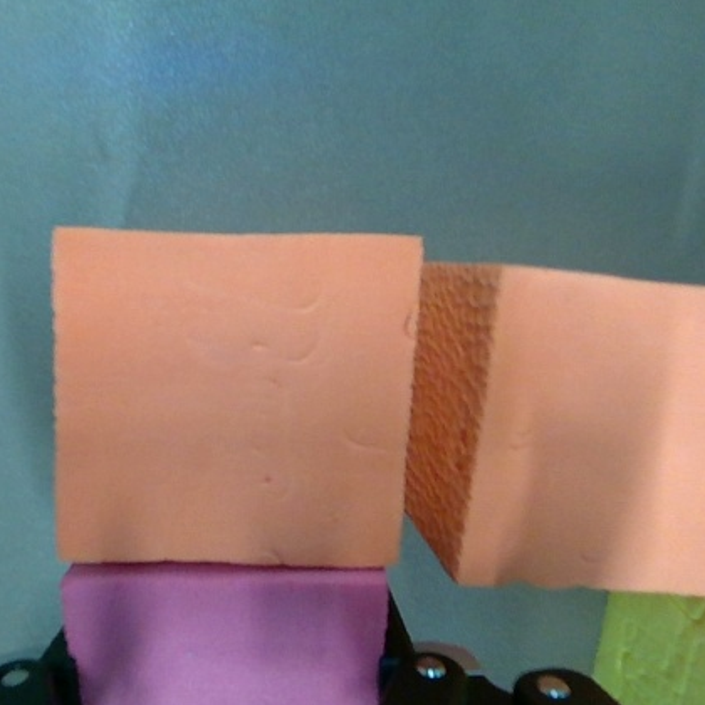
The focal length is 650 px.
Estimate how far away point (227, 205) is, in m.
0.163
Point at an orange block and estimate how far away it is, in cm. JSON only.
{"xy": [235, 370], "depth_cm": 10.1}
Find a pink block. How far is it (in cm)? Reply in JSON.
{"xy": [214, 663], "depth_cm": 11.2}
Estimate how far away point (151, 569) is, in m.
0.108
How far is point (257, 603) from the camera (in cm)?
10.9
